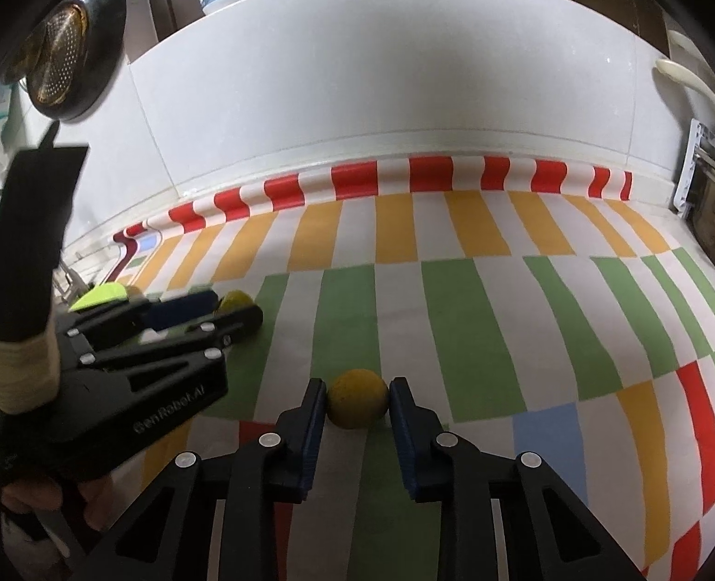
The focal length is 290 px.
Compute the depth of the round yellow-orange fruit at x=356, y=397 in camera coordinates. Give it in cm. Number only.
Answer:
10
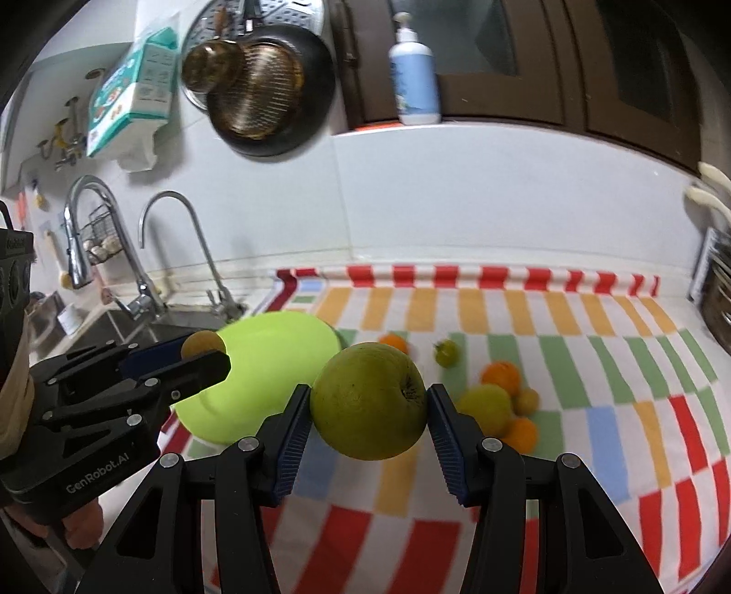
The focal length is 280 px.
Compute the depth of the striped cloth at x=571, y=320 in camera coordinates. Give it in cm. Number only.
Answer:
32
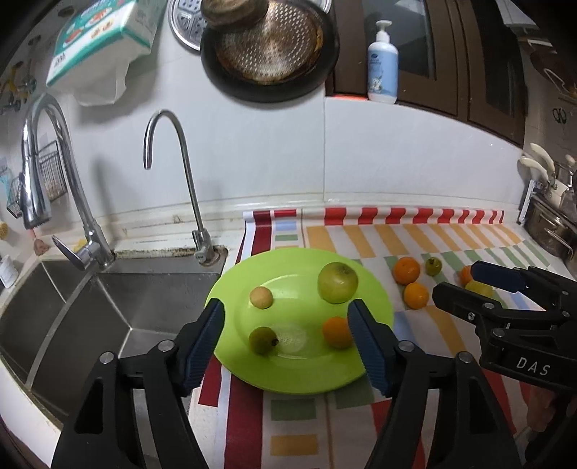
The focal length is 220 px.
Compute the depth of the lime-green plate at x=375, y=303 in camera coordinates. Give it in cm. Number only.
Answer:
25
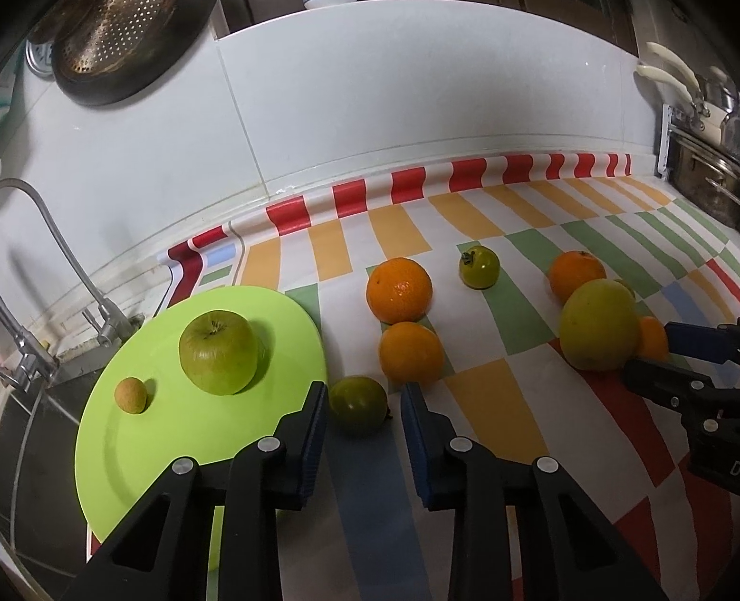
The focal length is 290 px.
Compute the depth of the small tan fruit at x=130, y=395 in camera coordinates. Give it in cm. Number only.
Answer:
15
